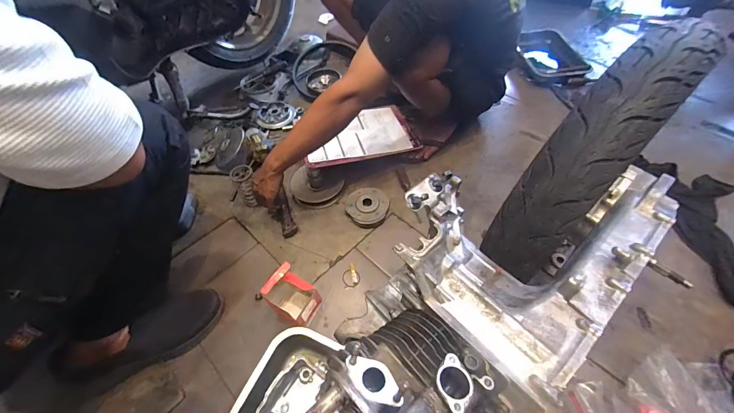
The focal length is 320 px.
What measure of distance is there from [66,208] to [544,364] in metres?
0.628

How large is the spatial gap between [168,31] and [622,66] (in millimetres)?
1064

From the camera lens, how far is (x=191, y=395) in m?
0.650

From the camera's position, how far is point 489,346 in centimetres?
34.4

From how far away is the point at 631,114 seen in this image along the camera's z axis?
351 millimetres

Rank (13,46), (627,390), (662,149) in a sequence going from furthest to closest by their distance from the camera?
(662,149) → (627,390) → (13,46)

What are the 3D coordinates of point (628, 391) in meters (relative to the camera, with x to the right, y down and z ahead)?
(0.479, 0.340, 0.594)

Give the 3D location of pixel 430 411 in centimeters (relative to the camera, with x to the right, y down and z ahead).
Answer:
(5.7, 18.4, 29.0)

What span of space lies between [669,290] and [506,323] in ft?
2.134

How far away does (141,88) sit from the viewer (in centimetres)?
113.9

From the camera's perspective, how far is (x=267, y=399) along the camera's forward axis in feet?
1.949

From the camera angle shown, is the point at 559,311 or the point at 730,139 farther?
the point at 730,139

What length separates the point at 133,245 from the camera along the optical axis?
0.582m

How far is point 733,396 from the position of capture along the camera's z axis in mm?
609

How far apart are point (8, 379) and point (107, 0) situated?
713mm

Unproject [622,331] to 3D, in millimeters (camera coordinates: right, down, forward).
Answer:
(538, 264, 684)

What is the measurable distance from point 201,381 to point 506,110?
3.828 feet

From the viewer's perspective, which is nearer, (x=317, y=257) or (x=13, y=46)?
(x=13, y=46)

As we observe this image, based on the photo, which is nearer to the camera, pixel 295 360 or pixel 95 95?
pixel 95 95

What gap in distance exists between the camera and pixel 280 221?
86.1 centimetres

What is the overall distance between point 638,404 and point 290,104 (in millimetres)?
1195

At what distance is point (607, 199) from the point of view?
0.481 metres

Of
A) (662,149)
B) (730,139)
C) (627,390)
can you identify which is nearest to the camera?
(627,390)
